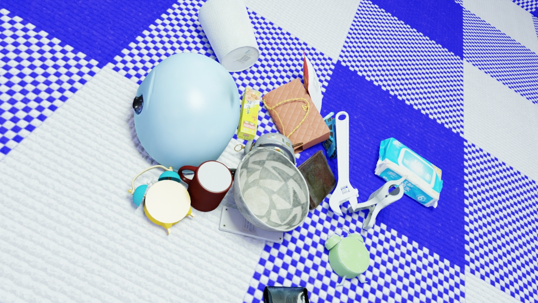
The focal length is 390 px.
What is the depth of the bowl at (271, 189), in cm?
79.3
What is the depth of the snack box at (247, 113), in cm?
95.2
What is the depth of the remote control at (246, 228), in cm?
79.7
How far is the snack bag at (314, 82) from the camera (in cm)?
104.7
